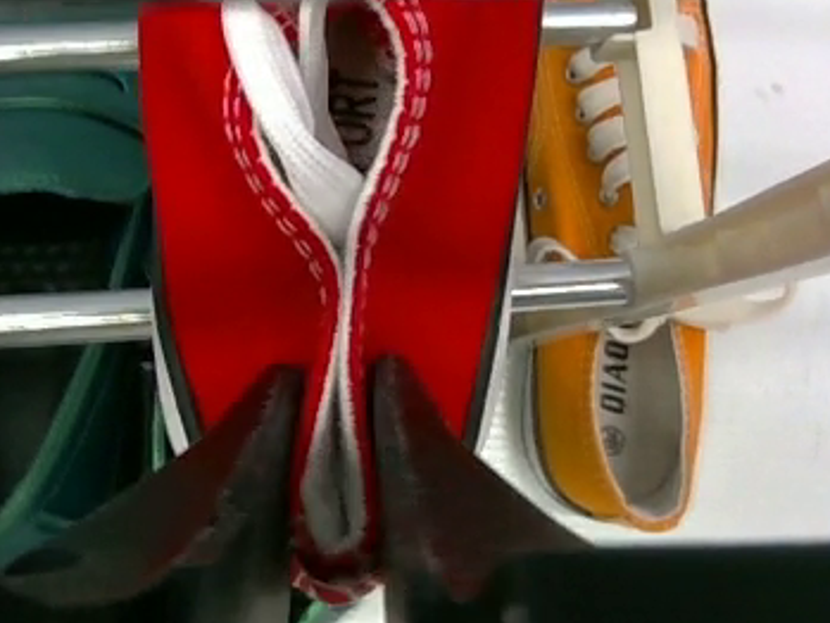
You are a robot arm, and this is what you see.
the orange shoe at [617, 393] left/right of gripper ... right
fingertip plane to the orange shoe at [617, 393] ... 113mm
